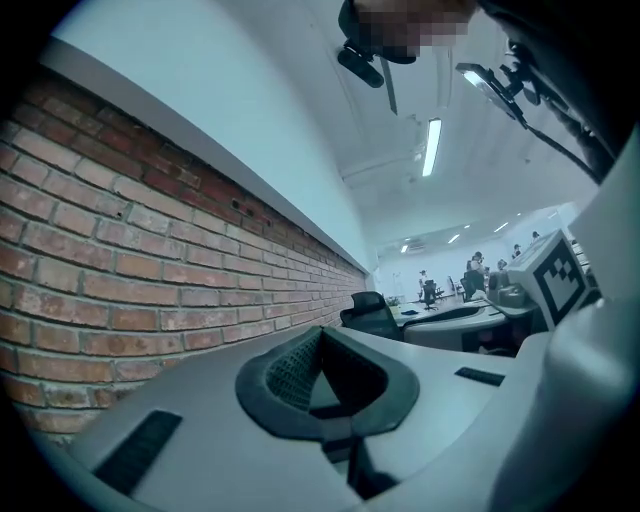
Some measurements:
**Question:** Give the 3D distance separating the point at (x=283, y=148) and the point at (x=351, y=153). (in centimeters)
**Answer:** approx 205 cm

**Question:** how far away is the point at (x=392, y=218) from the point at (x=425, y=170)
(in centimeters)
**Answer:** I get 140 cm.

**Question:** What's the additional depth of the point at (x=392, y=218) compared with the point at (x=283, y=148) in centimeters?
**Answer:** That's about 278 cm.

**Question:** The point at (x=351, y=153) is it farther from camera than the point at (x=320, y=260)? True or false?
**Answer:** true

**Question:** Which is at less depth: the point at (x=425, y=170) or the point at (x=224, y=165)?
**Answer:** The point at (x=224, y=165) is nearer.

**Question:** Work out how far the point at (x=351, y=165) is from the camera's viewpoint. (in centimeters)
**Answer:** Roughly 227 cm from the viewpoint.

